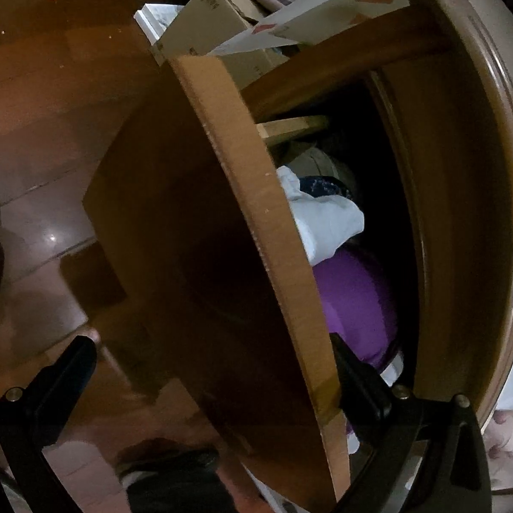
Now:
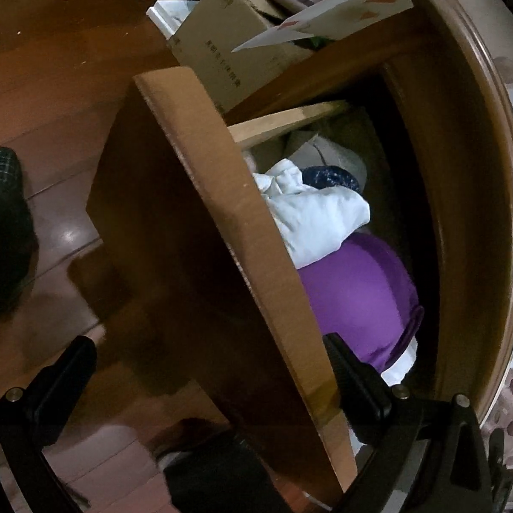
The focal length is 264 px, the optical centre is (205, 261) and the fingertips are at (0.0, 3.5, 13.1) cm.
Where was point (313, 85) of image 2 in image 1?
[288, 95]
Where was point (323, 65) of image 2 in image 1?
[299, 72]
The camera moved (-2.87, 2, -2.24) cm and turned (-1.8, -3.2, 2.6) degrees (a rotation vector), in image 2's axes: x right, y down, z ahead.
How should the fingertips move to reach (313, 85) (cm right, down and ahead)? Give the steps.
In image 1: (288, 95)
Lens distortion: too large to triangulate
Estimated depth ≈ 17.5 cm
Right of the camera ≈ 9.3 cm
Down from the camera ≈ -15.2 cm
From the fingertips = (right, down, depth) - fingertips = (9.3, -15.2, 17.5) - (0.0, 3.5, 13.1) = (9.3, -18.7, 4.4) cm
Between the fingers? no
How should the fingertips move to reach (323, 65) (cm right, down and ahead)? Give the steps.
In image 1: (299, 72)
Lens distortion: too large to triangulate
Estimated depth ≈ 15.5 cm
Right of the camera ≈ 9.7 cm
Down from the camera ≈ -16.1 cm
From the fingertips = (right, down, depth) - fingertips = (9.7, -16.1, 15.5) - (0.0, 3.5, 13.1) = (9.7, -19.6, 2.4) cm
Between the fingers? no
